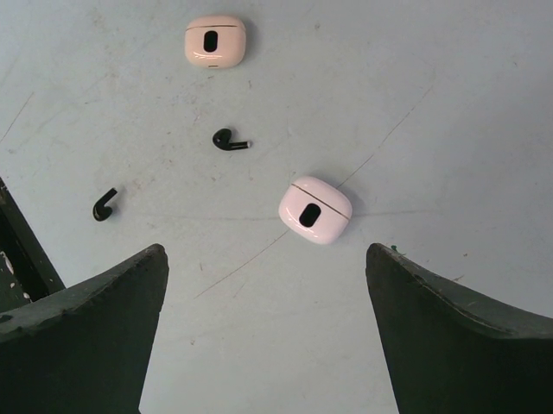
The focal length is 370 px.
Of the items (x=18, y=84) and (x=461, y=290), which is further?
(x=18, y=84)

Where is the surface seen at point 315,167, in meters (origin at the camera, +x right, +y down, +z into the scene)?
(0.032, -0.033, 0.311)

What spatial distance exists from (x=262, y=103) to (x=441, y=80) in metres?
0.150

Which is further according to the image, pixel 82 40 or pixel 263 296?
pixel 82 40

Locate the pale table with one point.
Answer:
[460, 129]

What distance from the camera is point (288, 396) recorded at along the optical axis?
0.293 meters

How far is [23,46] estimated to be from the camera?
1.194 feet

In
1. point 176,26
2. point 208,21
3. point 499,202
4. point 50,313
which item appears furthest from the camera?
point 176,26

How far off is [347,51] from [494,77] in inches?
4.71

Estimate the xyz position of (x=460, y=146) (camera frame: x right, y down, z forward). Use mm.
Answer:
(147, -49, 299)

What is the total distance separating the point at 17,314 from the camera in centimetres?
8.1

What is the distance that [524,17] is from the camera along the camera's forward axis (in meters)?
0.304

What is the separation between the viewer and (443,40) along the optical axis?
1.019 ft

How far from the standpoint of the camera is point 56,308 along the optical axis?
0.084m

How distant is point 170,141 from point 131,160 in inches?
1.59

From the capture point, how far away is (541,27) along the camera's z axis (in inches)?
11.88

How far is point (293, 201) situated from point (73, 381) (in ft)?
0.730

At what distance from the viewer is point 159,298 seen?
139mm
